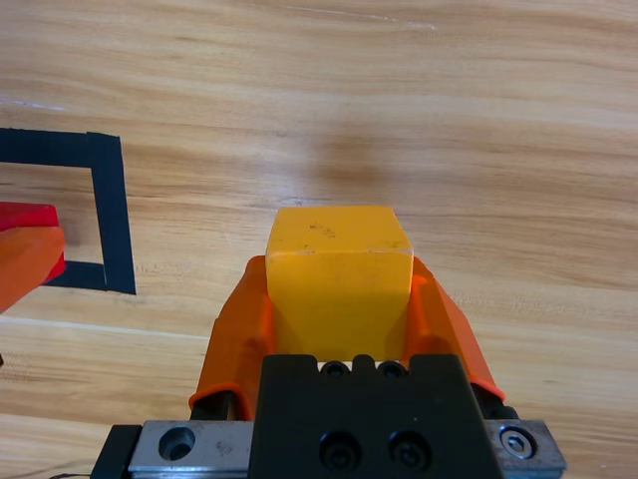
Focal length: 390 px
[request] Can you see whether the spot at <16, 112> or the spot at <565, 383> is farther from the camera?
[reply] The spot at <565, 383>
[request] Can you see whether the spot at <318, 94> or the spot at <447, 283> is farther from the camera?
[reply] The spot at <447, 283>
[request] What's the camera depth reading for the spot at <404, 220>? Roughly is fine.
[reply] About 23 cm
